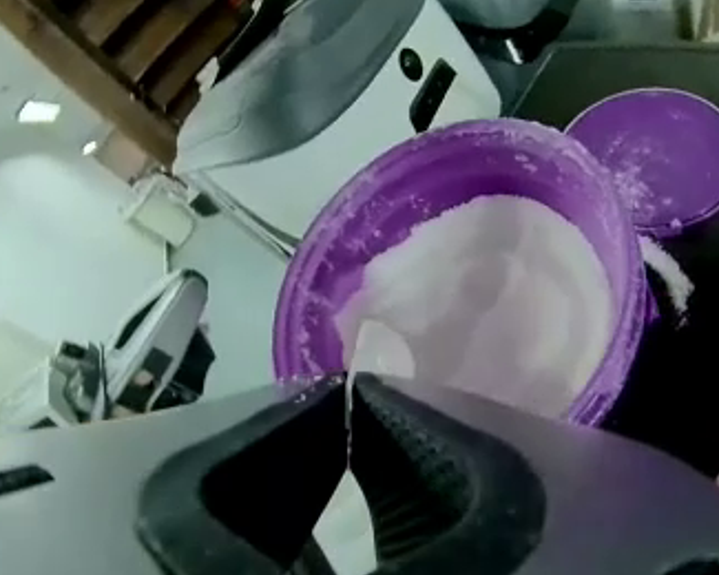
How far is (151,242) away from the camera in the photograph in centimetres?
367.8

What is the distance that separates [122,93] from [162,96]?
0.839 feet

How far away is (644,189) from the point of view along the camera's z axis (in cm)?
21.7

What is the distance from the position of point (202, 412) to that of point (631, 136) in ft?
1.205

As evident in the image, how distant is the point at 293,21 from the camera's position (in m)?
0.354

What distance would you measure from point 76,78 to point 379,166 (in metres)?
1.525

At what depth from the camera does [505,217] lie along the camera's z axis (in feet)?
0.574

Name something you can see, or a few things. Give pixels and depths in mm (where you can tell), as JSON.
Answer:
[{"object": "white appliance", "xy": [377, 34], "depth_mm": 378}, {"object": "handle", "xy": [348, 403]}]

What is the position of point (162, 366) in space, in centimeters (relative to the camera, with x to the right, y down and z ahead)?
(-13.3, 5.8, 21.3)

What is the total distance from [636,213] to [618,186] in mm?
31

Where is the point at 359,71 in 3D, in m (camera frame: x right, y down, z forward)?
(0.000, -0.283, 0.382)

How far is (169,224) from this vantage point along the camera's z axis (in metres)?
3.829

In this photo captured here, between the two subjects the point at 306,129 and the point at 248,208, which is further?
the point at 248,208

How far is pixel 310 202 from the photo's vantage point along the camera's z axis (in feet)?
1.607

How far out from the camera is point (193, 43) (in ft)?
3.943

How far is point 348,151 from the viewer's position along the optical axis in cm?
42.2

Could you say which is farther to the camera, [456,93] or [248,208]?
[248,208]

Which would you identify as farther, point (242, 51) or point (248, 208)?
point (248, 208)
